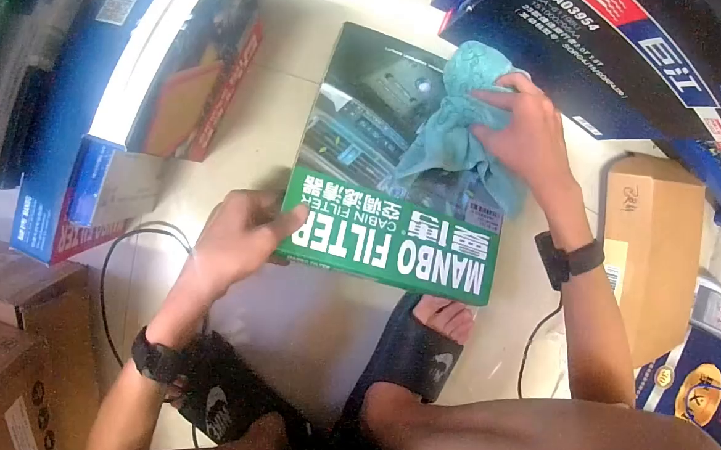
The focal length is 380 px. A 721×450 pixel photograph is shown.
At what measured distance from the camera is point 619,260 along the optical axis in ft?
1.74

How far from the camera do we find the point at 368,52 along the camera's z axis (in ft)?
1.42

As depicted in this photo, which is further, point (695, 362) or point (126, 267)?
point (695, 362)

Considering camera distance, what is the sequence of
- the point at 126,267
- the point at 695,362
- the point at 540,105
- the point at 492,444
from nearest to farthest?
the point at 492,444
the point at 540,105
the point at 126,267
the point at 695,362

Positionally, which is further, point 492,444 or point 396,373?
point 396,373

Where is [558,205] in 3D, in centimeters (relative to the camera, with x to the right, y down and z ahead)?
(19.9, -2.5, 34.7)

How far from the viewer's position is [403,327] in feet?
1.64

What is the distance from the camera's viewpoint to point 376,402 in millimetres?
446

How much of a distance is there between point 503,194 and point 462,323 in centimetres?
18.5

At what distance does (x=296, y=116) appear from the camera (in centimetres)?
47.4

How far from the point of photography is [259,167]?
46.4cm

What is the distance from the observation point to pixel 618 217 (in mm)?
525

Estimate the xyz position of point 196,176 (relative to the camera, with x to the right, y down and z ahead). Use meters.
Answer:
(-0.210, -0.068, 0.456)

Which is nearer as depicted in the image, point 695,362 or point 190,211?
point 190,211

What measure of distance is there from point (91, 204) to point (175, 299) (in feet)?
0.40

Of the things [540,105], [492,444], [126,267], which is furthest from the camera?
[126,267]

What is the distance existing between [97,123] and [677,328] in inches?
37.11

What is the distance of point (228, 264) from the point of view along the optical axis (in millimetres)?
297

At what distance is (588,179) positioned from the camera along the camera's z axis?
0.58m

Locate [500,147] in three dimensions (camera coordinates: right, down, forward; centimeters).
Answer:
(14.7, -8.6, 38.1)

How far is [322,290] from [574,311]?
319 mm

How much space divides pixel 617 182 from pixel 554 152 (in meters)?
0.27

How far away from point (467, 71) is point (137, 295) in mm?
518
